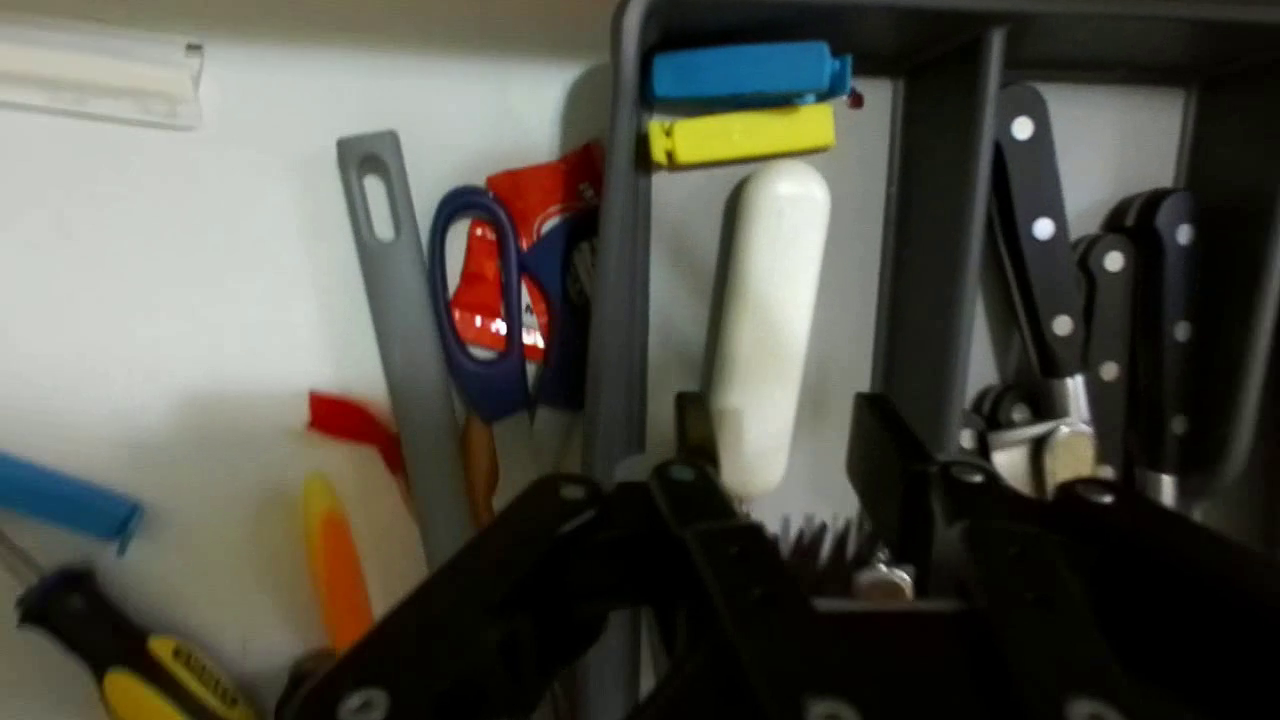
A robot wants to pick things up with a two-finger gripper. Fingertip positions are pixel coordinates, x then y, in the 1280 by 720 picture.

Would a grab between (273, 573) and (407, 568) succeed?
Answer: Yes

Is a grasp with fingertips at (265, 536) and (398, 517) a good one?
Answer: Yes

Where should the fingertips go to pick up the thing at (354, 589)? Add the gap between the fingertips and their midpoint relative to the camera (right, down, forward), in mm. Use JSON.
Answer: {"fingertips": [[275, 564], [402, 553]], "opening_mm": 45, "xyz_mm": [-110, 71, 265]}

